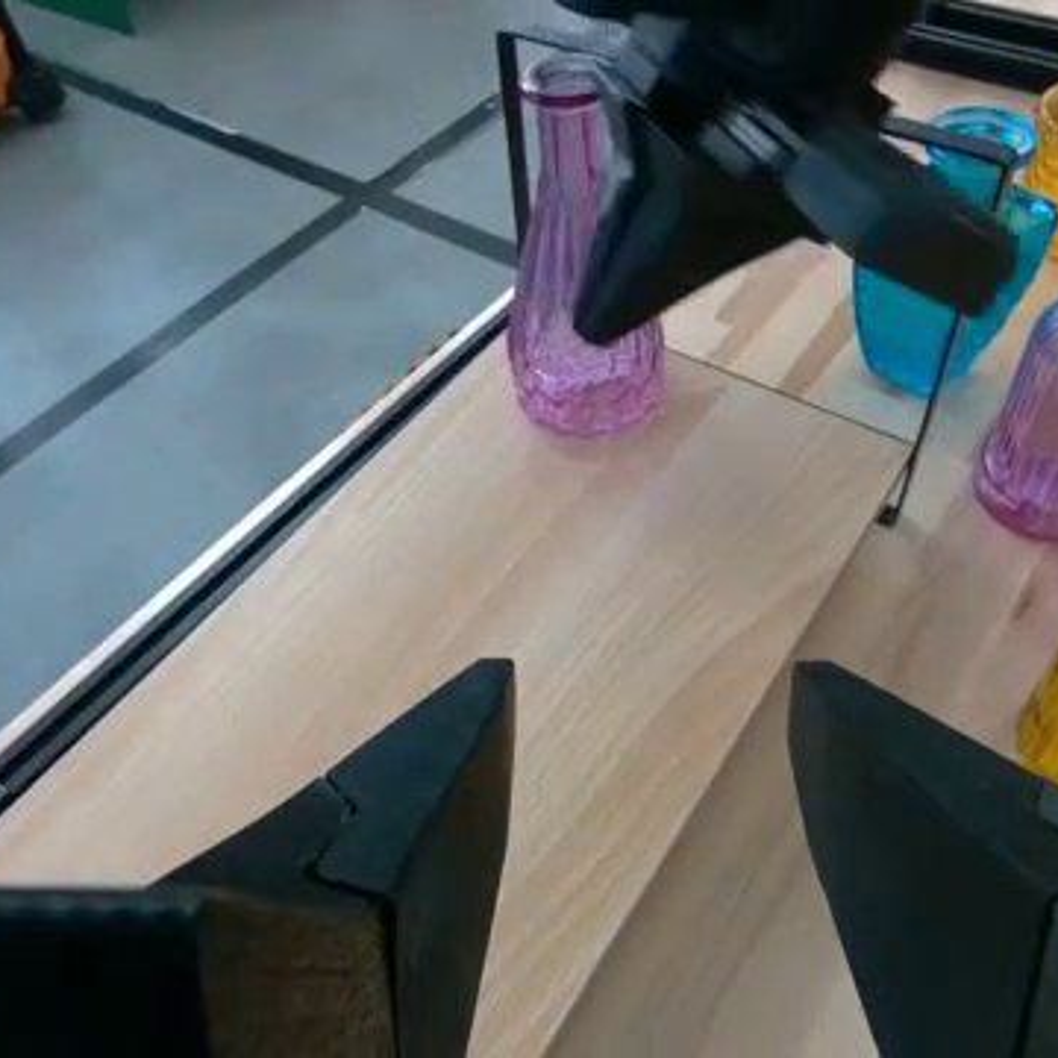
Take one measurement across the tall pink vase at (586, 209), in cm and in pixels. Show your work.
Actual span ~ 14.9 cm
Endpoints: (586, 60), (586, 433)
Span in the image = 433 - 60 = 373 px
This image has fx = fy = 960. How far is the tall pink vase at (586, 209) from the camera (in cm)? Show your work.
Distance from the camera = focal length * actual span / span in the image = 960 * 14.9 / 373 = 38.3 cm
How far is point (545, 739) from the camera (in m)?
0.328
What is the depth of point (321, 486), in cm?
44.7
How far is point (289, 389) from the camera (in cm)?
178.7
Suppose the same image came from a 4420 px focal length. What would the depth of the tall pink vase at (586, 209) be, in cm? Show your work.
Distance from the camera = focal length * actual span / span in the image = 4420 * 14.9 / 373 = 176.6 cm
